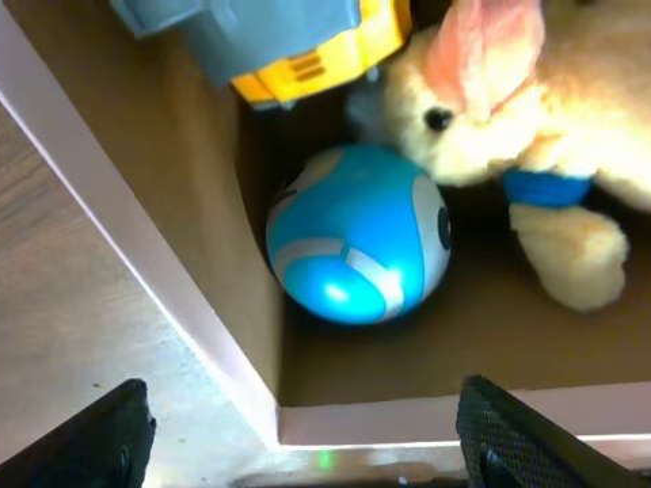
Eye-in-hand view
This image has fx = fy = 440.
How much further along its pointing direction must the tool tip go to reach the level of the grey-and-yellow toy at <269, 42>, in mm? Still 28 millimetres.
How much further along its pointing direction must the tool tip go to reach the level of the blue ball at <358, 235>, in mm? Still 40 millimetres.
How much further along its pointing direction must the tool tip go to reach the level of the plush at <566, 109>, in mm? Still 43 millimetres.
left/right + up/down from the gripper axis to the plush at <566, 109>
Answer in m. The alignment correction needed for the plush at <566, 109> in gripper coordinates is 0.07 metres to the right and 0.05 metres up.
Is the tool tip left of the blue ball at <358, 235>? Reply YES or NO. YES.
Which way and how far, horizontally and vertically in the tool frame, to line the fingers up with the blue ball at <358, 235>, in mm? The in-plane displacement from the gripper axis to the blue ball at <358, 235> amounts to 14 millimetres to the right and 21 millimetres up.
